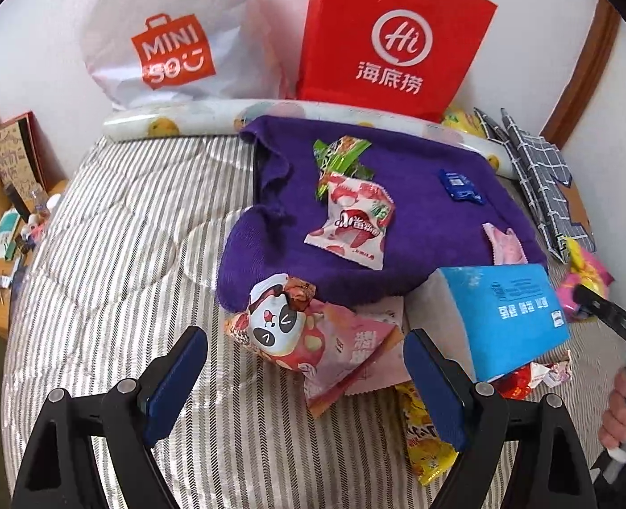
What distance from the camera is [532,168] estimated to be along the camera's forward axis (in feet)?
1.090

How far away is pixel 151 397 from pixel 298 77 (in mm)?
446

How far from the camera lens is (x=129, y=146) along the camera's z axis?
269mm

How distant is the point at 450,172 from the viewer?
0.341m

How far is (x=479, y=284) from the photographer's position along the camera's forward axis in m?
0.169

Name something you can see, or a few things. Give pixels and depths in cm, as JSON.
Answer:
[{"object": "red paper bag", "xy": [394, 37], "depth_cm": 25.9}, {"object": "pink packet", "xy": [354, 363], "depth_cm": 13.4}, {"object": "yellow packet", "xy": [425, 444], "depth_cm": 12.9}, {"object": "panda-printed snack bag", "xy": [278, 323], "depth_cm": 13.7}, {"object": "lychee candy pack", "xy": [352, 220], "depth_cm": 21.5}, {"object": "green wrapper", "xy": [341, 153], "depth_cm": 23.5}]

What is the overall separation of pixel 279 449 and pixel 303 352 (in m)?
0.074

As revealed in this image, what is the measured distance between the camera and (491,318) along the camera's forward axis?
15.5cm

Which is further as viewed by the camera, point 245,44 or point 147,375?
point 245,44

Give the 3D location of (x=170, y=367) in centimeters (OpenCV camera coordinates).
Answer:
(-4.7, 3.7, 7.6)

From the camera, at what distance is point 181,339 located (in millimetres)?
92

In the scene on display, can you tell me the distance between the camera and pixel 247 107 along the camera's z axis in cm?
27.5

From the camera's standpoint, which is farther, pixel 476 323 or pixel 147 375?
pixel 476 323

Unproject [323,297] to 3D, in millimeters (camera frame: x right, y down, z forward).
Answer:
(7, 29, 184)

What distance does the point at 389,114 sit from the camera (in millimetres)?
321

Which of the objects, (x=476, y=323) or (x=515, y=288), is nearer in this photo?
(x=476, y=323)

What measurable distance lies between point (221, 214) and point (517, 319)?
261 millimetres

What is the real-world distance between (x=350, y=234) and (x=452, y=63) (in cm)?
30.7
